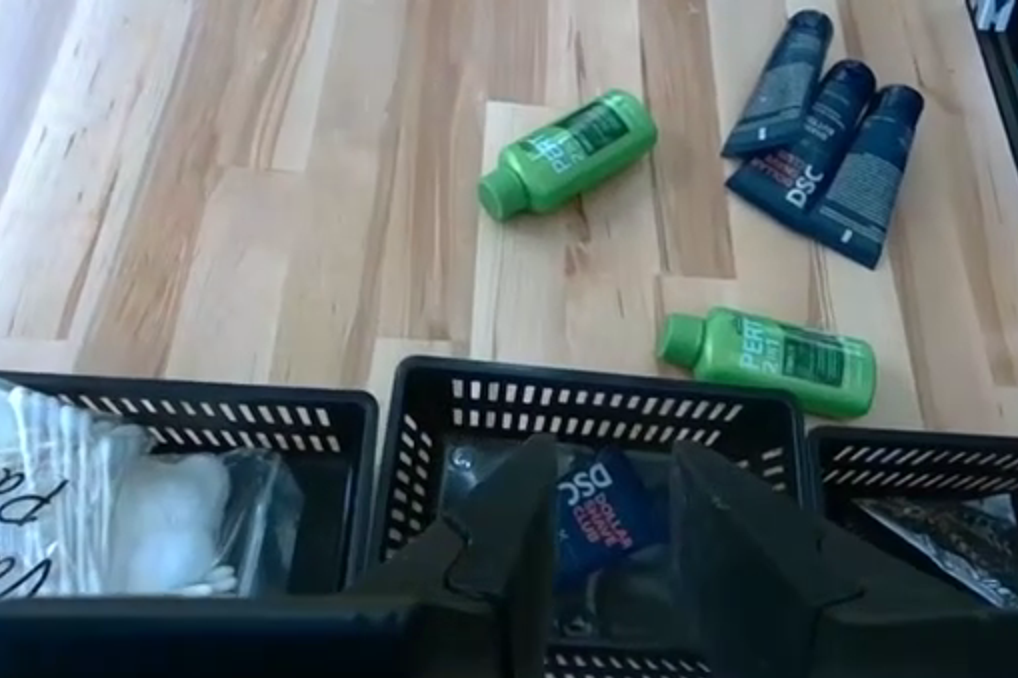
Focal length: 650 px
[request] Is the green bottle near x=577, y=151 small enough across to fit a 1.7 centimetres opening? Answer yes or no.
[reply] no
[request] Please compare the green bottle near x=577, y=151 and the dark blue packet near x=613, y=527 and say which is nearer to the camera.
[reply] The dark blue packet is closest.
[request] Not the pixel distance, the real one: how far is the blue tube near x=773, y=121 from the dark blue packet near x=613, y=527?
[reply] About 23.2 centimetres apart.
